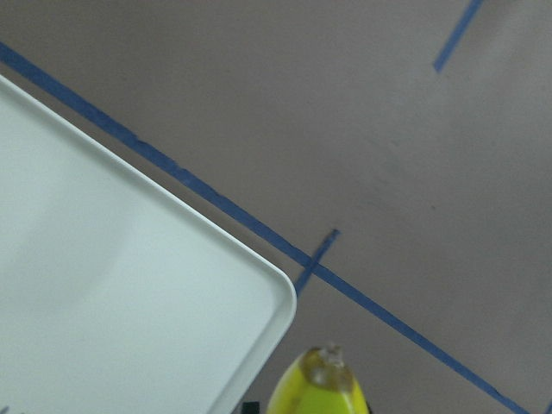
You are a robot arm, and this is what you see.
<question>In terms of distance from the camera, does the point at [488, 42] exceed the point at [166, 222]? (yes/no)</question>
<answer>yes</answer>
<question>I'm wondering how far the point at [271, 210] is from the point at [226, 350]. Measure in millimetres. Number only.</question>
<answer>117</answer>
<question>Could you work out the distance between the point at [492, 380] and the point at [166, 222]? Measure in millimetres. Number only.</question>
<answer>404</answer>
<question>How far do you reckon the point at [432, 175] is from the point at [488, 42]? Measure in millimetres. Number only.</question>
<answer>135</answer>
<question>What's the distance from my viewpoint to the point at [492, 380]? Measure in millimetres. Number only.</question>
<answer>450</answer>
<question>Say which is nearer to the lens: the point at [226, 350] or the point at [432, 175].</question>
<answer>point at [226, 350]</answer>
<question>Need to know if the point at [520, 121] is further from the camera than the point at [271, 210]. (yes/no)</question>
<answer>yes</answer>
